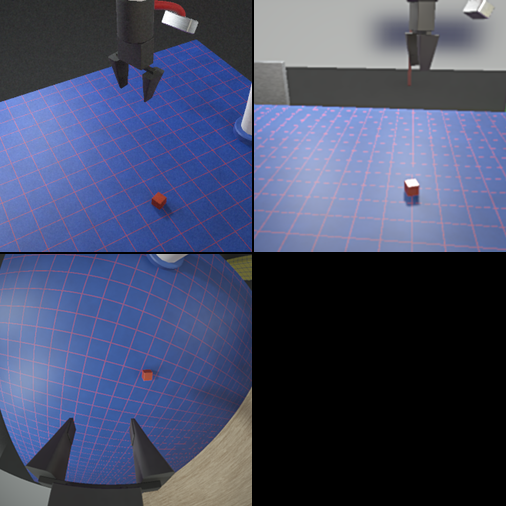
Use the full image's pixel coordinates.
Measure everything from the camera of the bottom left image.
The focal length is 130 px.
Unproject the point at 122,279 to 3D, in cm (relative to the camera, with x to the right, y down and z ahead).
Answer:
(-0.3, -21.7, 22.5)

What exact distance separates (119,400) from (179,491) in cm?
87.2

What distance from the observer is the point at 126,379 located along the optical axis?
33.9cm

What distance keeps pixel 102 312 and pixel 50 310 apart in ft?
0.388

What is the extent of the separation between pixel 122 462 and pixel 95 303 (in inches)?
25.60

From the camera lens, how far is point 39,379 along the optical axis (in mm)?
302

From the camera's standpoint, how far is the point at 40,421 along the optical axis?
1.222 feet

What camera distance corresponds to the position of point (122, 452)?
502 millimetres

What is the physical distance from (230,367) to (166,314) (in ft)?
1.061

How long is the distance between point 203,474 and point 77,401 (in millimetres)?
817

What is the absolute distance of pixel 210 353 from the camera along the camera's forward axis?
0.335 meters

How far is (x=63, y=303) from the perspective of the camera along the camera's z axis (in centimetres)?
22.9

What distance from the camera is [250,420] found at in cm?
41.3

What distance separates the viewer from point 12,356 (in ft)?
0.840

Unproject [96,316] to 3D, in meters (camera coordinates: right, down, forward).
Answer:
(-0.062, -0.139, 0.257)

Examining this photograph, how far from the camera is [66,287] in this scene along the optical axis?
21.3 cm

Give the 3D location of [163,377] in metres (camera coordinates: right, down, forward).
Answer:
(0.103, -0.006, 0.352)

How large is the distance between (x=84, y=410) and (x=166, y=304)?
36.3 centimetres
